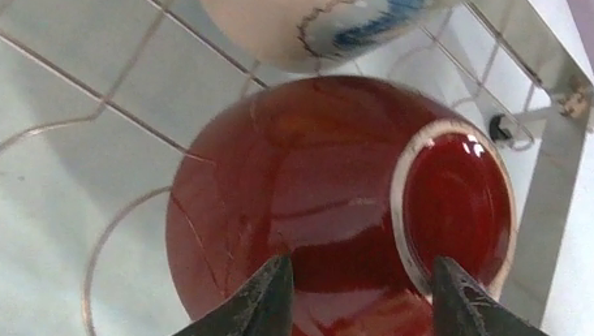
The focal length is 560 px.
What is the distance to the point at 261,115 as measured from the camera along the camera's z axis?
0.537 feet

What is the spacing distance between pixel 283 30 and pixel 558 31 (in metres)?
0.330

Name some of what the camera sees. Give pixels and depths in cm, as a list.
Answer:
- mug (314, 186): 14.4 cm

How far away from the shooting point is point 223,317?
0.103 metres

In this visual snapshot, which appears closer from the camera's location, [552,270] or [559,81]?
[552,270]

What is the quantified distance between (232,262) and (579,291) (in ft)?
1.178

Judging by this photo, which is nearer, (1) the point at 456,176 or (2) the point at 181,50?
(1) the point at 456,176

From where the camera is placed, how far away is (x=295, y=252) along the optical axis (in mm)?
141

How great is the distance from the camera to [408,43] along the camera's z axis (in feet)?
1.093

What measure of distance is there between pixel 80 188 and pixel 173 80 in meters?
0.060

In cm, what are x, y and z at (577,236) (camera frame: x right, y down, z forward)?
(22.3, 5.4, 41.6)

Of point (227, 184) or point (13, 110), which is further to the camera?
point (13, 110)

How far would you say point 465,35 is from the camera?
0.363 meters

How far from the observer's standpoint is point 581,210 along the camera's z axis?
42.3 cm

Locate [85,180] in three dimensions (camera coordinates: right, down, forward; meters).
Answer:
(-0.080, 0.005, 0.228)

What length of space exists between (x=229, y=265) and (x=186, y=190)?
27 millimetres

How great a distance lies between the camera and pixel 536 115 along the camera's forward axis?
1.127 ft

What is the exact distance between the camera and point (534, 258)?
0.930ft
